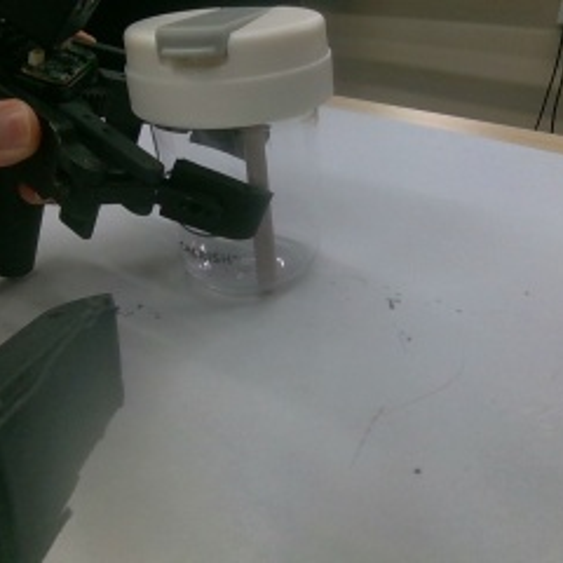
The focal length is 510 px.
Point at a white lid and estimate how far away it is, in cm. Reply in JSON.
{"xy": [226, 64], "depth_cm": 17.1}
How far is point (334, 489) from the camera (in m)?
0.16
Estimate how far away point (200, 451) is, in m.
0.17
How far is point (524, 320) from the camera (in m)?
0.22
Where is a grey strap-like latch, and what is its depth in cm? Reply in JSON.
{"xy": [193, 41], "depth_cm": 16.8}
